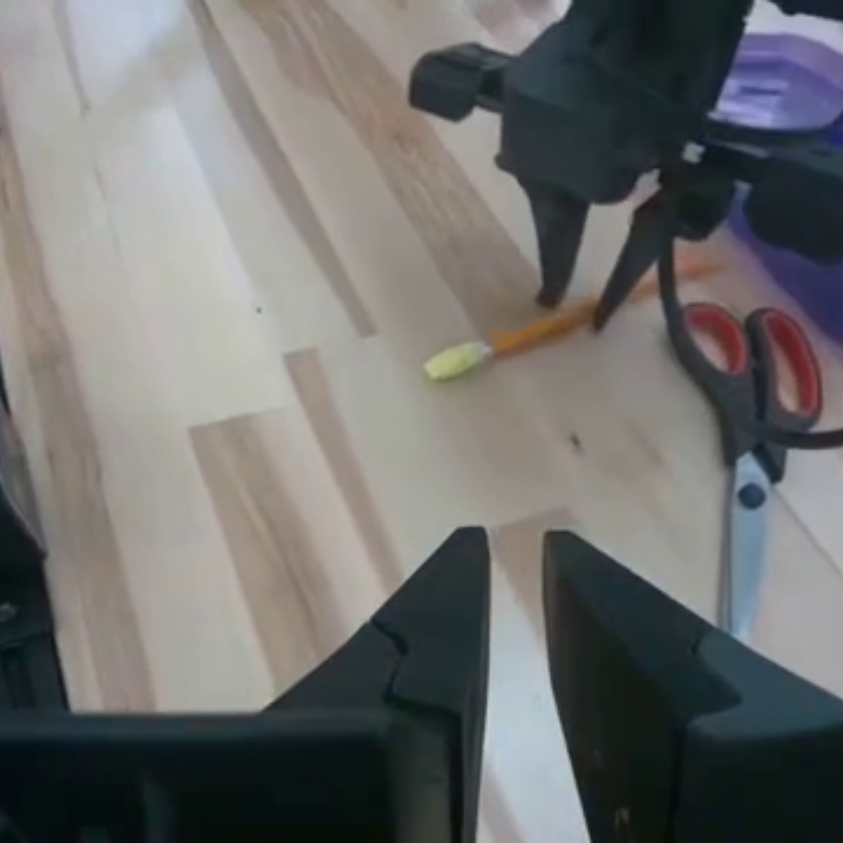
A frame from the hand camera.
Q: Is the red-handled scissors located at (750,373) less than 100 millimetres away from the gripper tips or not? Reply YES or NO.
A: NO.
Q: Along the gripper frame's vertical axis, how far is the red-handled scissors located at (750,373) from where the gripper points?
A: Down 44 millimetres.
